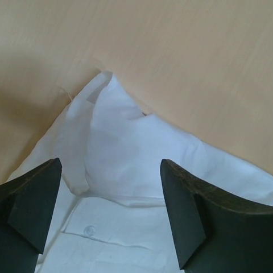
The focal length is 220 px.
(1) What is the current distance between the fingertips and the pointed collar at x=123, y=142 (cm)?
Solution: 7.2 centimetres.
